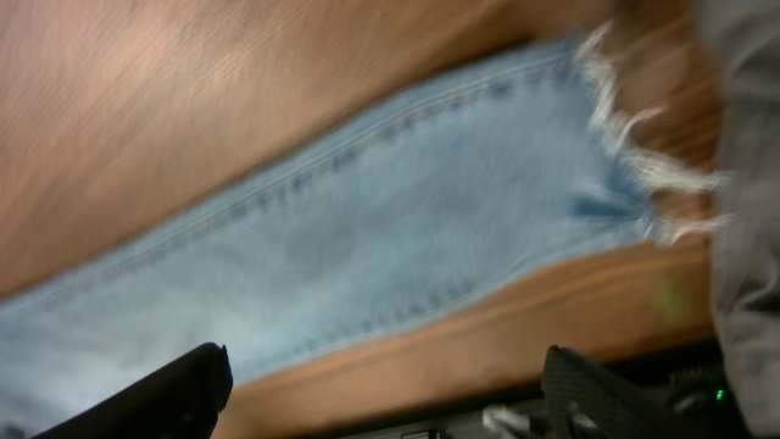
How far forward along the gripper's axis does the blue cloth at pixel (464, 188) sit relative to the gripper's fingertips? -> 132 millimetres.
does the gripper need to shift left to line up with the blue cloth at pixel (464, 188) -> No.
